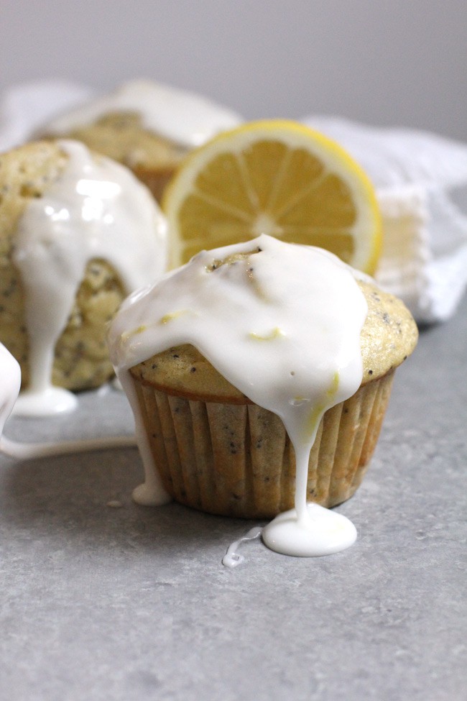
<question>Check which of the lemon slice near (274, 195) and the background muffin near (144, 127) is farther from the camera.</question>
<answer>the background muffin</answer>
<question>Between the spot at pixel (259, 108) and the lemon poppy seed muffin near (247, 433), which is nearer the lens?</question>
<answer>the lemon poppy seed muffin near (247, 433)</answer>
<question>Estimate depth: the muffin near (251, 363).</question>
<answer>323 millimetres</answer>
